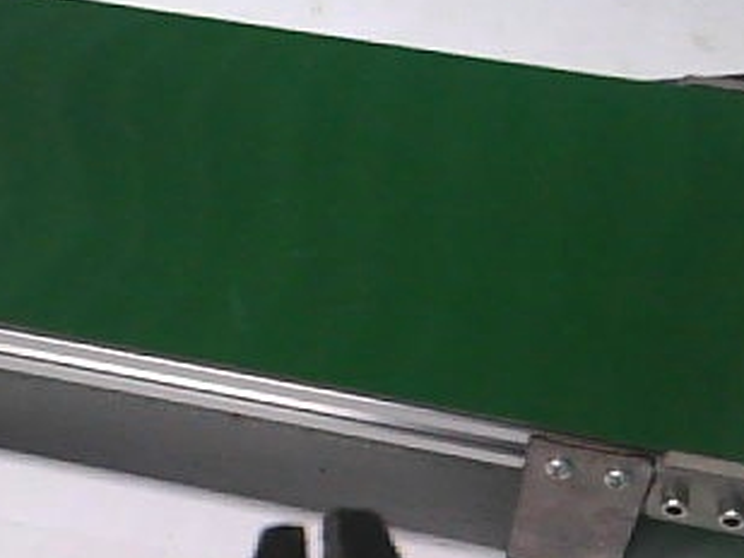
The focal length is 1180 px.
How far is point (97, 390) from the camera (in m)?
0.35
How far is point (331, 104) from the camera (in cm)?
39.5
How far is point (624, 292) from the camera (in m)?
0.34
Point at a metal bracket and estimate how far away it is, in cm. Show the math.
Location: (583, 489)
Edge pixels: (518, 495), (636, 519)
Size in pixels = √((636 − 518)² + (519 − 495)²) = 120 px
Physical size ≈ 3.3 cm
Distance from the camera = focal length × physical size / size in pixels = 1180 × 3.3 / 120 = 32.5 cm
